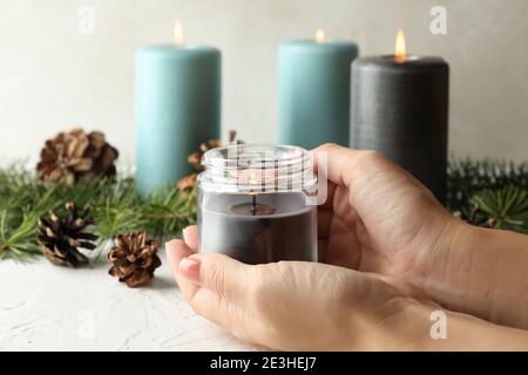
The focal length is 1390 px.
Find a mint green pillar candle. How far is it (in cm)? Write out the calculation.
Pixel: (174, 110)
Opposite edges: (155, 190), (188, 46)
Size in the image = √((188 − 155)² + (190 − 46)²) = 148 px
Physical size ≈ 12.4 cm
Depth = focal length × physical size / size in the image = 1390 × 12.4 / 148 = 116.5 cm
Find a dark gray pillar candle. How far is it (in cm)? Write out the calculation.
Pixel: (403, 114)
Opposite edges: (377, 56), (442, 200)
Size in the image = √((442 − 377)² + (200 − 56)²) = 158 px
Physical size ≈ 12.4 cm
Depth = focal length × physical size / size in the image = 1390 × 12.4 / 158 = 109.1 cm
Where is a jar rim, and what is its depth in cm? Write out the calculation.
Pixel: (257, 169)
Opposite edges: (204, 169), (312, 169)
Size in the image = 312 − 204 = 108 px
Physical size ≈ 7.1 cm
Depth = focal length × physical size / size in the image = 1390 × 7.1 / 108 = 91.4 cm
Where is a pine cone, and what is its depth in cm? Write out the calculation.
Pixel: (76, 157)
Opposite edges: (39, 162), (116, 151)
Size in the image = √((116 − 39)² + (162 − 151)²) = 78 px
Physical size ≈ 6.6 cm
Depth = focal length × physical size / size in the image = 1390 × 6.6 / 78 = 117.6 cm
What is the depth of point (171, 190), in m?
1.14
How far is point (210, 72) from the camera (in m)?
1.17
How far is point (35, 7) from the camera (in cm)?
132.8
